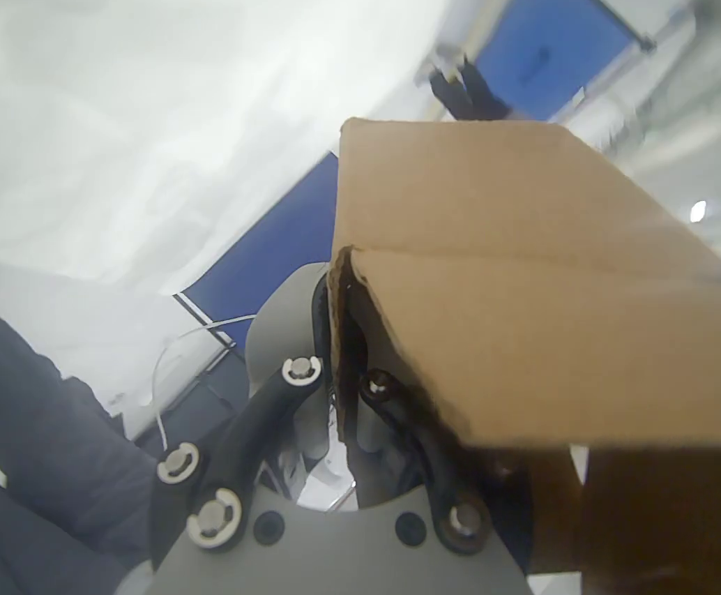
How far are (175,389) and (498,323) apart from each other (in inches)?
179.43

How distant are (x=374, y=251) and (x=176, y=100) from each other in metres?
0.236

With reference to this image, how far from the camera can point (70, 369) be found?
168.5 cm

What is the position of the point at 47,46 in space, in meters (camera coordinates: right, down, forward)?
(-0.152, -0.122, 0.141)

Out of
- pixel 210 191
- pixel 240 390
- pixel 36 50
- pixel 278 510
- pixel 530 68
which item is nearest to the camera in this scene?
pixel 278 510

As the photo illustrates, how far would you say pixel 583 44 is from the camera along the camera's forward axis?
2.384 meters

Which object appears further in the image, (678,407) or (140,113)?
(140,113)

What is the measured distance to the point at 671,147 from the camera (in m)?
4.928

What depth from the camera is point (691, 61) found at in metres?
4.083

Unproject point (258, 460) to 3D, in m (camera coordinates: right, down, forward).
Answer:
(-0.022, 0.035, 0.071)

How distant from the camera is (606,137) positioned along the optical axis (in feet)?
18.143

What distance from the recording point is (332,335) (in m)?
0.110

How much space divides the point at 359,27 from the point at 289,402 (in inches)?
16.66

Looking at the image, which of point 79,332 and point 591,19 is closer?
point 79,332

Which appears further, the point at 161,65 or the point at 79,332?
the point at 79,332

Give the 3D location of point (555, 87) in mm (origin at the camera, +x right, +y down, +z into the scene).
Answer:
(1651, -1774, 2794)

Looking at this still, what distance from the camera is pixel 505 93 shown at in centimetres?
315.7

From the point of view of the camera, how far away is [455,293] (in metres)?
0.089

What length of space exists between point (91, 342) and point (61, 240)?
1930 millimetres

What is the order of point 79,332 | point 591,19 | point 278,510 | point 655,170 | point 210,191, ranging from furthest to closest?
point 655,170, point 591,19, point 79,332, point 210,191, point 278,510

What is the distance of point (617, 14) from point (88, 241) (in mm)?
3259

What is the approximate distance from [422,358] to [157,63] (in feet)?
0.822

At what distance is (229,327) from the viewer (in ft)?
1.930
